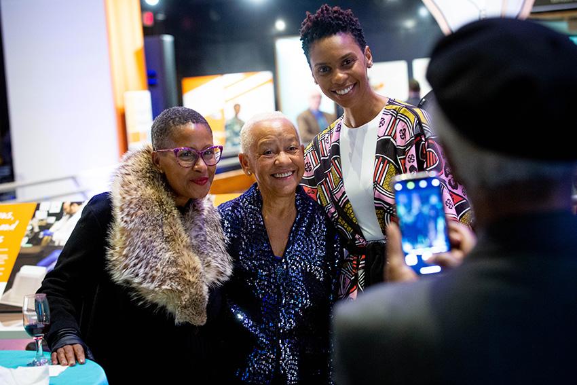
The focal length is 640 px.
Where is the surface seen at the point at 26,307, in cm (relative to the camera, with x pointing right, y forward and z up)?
(-84, 205, -37)

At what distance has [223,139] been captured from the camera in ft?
30.8

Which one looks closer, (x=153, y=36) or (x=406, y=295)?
(x=406, y=295)

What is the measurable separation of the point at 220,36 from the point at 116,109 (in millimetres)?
2637

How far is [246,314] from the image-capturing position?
2.23m

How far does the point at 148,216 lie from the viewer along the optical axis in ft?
7.12

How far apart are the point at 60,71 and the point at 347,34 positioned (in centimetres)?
611

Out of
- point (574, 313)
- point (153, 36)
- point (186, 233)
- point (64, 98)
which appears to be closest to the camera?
point (574, 313)

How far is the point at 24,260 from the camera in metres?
3.40

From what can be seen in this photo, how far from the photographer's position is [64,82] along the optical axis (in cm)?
763

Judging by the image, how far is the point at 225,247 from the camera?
2301 mm

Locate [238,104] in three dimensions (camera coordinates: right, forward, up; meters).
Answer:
(-0.74, 9.45, 1.29)

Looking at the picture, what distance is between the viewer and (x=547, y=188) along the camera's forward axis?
0.71m

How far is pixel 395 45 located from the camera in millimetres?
8828

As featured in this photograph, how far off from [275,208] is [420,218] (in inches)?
43.2

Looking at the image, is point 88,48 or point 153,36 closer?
point 88,48

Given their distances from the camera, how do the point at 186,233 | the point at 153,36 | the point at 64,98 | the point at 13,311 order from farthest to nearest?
the point at 153,36 → the point at 64,98 → the point at 13,311 → the point at 186,233

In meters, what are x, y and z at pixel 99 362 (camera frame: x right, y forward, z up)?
(-0.65, 2.19, -0.58)

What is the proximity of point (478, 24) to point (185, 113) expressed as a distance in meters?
1.60

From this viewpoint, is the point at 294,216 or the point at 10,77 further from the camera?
the point at 10,77

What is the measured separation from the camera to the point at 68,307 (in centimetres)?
215

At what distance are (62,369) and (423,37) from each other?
7.79m

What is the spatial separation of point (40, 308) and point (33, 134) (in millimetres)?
6238
